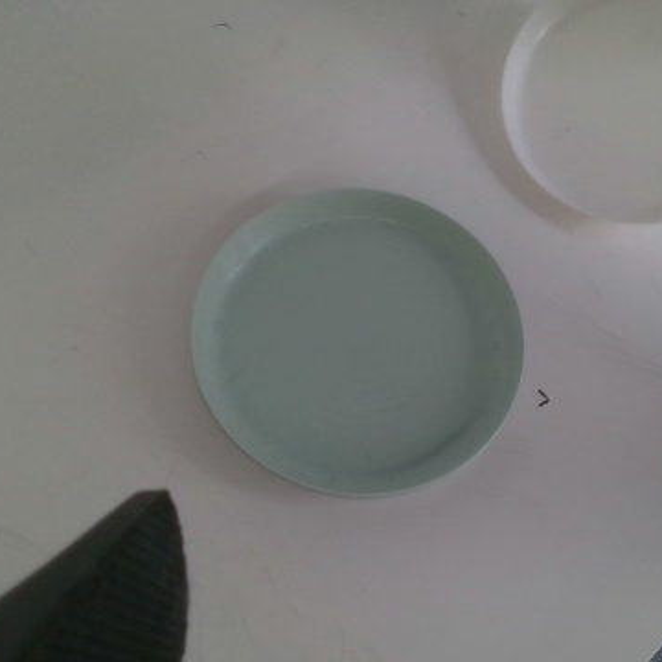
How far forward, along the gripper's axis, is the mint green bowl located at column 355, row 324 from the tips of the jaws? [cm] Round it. Looking down the gripper's axis, the fingertips are behind the mint green bowl located at column 355, row 324 by 36 cm.
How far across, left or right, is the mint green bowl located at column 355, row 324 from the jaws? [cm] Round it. The arm's lateral step to align the jaws with the mint green bowl located at column 355, row 324 is 4 cm left.
